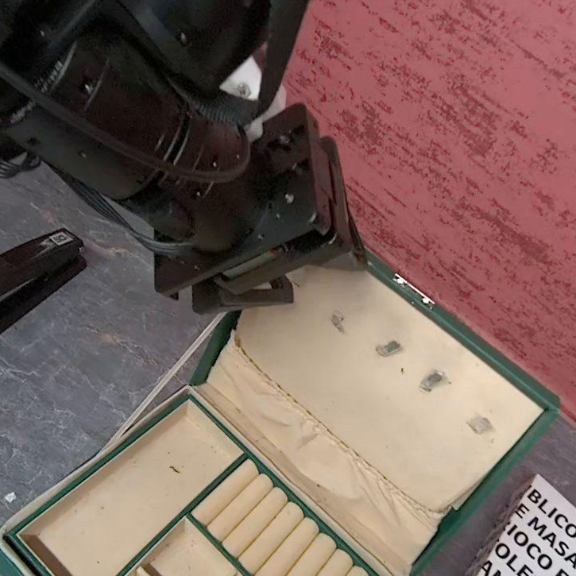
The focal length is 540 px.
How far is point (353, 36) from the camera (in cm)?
62.6
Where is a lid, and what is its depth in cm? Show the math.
Position in the image: (382, 415)
Edges: (294, 482), (430, 316)
Size in the image = √((430 − 294)² + (482 − 316)²) = 215 px
Physical size ≈ 16.6 cm
Depth = focal length × physical size / size in the image = 540 × 16.6 / 215 = 41.7 cm
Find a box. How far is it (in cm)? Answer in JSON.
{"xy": [276, 498], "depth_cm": 41.0}
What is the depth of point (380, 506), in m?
0.407
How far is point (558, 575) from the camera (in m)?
0.470
